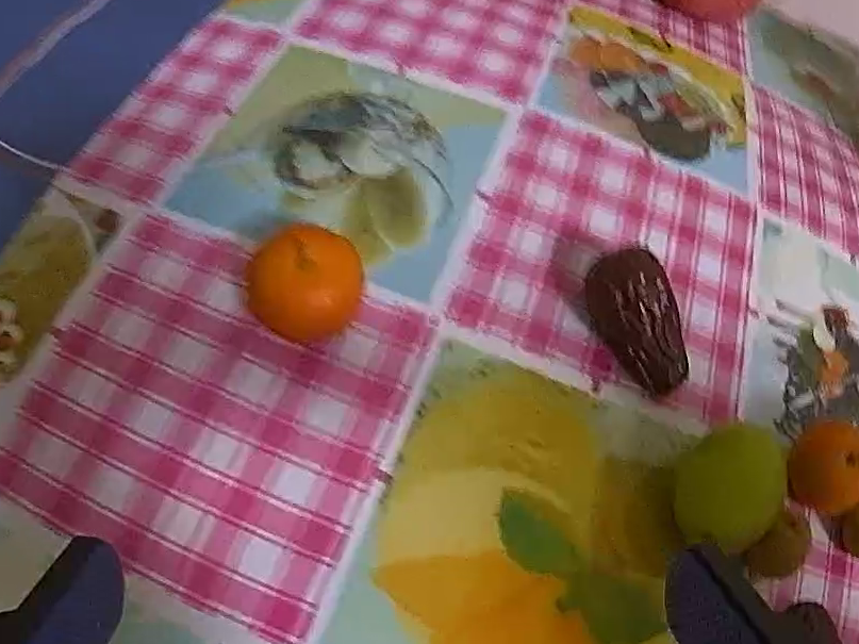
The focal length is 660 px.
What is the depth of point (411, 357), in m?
0.226
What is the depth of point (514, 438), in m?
0.216
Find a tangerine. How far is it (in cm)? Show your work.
Location: (303, 276)
Opposite edges: (247, 269), (361, 297)
Span in the image = sqrt((361 - 247)^2 + (297 - 269)^2) = 117 px
Real span ≈ 3.8 cm
Distance = focal length * real span / span in the image = 660 * 3.8 / 117 = 21.4 cm
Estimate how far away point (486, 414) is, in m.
0.219
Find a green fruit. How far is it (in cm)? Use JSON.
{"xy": [729, 482], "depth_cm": 18.1}
